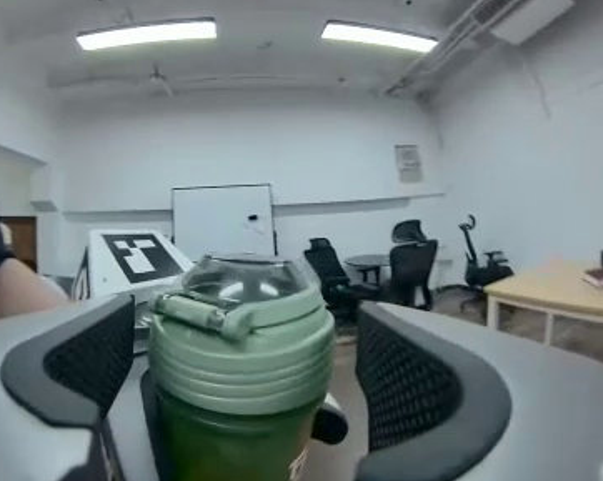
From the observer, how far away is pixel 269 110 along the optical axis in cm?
316.1

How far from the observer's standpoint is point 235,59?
2579 mm

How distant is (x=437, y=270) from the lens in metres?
4.079

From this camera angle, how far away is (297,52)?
2.657 m

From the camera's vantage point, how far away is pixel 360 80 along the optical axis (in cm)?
310.1

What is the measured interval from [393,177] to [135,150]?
3768 mm

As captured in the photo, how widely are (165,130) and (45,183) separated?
6.404 feet

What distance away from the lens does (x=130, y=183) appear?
109.07 inches

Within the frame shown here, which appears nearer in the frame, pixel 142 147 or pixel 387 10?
pixel 387 10

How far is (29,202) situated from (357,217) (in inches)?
195.25

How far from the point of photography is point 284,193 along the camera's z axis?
331.6cm

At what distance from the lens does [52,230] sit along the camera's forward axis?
2.531 meters

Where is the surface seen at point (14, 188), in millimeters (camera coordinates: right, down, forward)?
(-4255, -509, 2196)

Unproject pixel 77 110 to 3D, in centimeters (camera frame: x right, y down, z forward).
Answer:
(-324.9, -178.8, 239.3)

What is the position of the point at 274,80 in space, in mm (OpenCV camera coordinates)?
(-303, -2198, 3012)

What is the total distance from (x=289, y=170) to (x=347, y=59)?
1.777 m

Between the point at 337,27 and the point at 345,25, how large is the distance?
0.076 metres

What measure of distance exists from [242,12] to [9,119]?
3.045 metres

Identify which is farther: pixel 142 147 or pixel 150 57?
pixel 142 147

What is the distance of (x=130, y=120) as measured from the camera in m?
2.658

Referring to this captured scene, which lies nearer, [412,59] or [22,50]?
[22,50]
